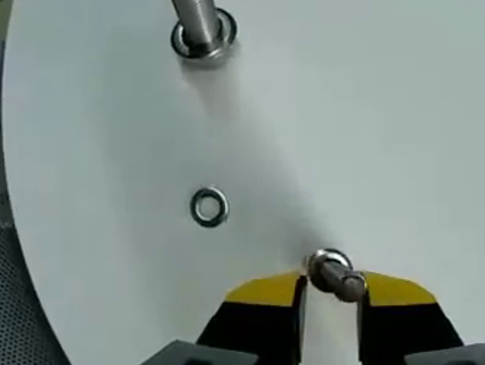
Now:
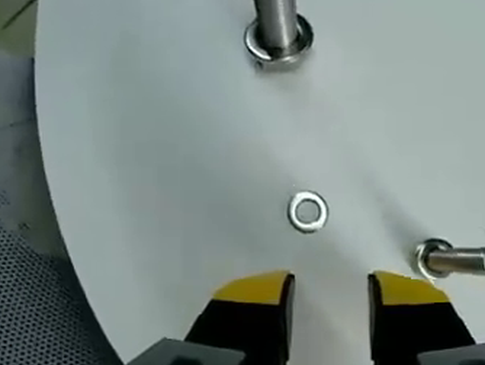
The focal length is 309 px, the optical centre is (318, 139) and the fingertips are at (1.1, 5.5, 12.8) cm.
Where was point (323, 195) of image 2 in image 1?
[226, 192]
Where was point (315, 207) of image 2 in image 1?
[217, 203]
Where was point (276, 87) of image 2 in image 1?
[199, 84]
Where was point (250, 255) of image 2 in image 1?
[162, 250]
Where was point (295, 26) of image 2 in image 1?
[216, 24]
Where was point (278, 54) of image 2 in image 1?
[203, 51]
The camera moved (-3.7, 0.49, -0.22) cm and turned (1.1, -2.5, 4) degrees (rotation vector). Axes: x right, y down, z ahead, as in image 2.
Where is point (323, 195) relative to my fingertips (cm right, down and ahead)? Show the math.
In image 1: (226, 192)
Lens distortion: small
Corrected for the turn = (226, 192) rotated by (-1.1, 2.5, -4) degrees = (244, 203)
Parallax in x = 244 - 323 = -79 px
Pixels from centre = 244 - 318 = -74 px
Depth = (focal length * move right - pixels from centre * move ahead) / parallax = (309 * (-3.7) - (-74) * (-0.22)) / (-79) = (-1143.3 - 16.28) / (-79) = -1159.58 / (-79) = 14.7 cm
Right of the camera = (x - centre x) * depth / focal length = (323 - 318) * 14.7 / 309 = 0.2 cm
Down from the camera = (y - centre y) * depth / focal length = (195 - 139) * 14.7 / 309 = 2.7 cm
From the fingertips = (right, down, depth) - fingertips = (0.2, 2.7, 14.7) - (1.1, 5.5, 12.8) = (-0.9, -2.8, 1.9) cm
If I closed now, would that point be between the fingertips? no
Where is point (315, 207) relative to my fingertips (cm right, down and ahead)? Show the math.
In image 1: (217, 203)
Lens distortion: small
Corrected for the turn = (217, 203) rotated by (-1.1, 2.5, -4) degrees = (236, 215)
Parallax in x = 236 - 315 = -79 px
Pixels from centre = 236 - 318 = -82 px
Depth = (focal length * move right - pixels from centre * move ahead) / parallax = (309 * (-3.7) - (-82) * (-0.22)) / (-79) = (-1143.3 - 18.04) / (-79) = -1161.34 / (-79) = 14.7 cm
Right of the camera = (x - centre x) * depth / focal length = (315 - 318) * 14.7 / 309 = -0.1 cm
Down from the camera = (y - centre y) * depth / focal length = (207 - 139) * 14.7 / 309 = 3.2 cm
From the fingertips = (right, down, depth) - fingertips = (-0.1, 3.2, 14.7) - (1.1, 5.5, 12.8) = (-1.2, -2.3, 1.9) cm
If I closed now, would that point be between the fingertips? no
